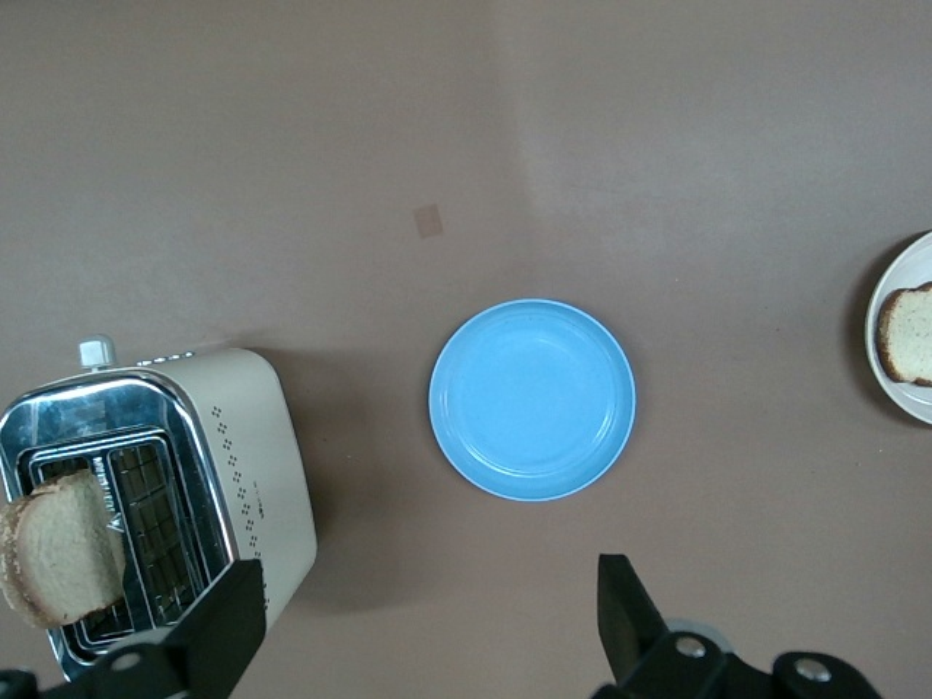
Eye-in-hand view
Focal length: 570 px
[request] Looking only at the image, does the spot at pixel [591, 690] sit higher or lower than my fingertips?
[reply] The spot at pixel [591, 690] is lower in the image.
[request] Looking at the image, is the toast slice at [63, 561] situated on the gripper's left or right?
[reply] The answer is left.
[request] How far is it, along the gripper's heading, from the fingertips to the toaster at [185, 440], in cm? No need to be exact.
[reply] 23 cm forward.
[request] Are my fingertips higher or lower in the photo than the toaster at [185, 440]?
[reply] In the photo, the fingertips appear lower than the toaster at [185, 440].
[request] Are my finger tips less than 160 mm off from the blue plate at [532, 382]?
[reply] No
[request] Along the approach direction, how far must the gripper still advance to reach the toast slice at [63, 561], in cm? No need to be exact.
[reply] 21 cm or so.
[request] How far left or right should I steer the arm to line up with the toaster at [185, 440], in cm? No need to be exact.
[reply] 19 cm to the left or so.
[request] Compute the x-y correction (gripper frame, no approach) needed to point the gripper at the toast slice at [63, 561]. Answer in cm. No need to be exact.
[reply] It's 27 cm to the left and 10 cm down.
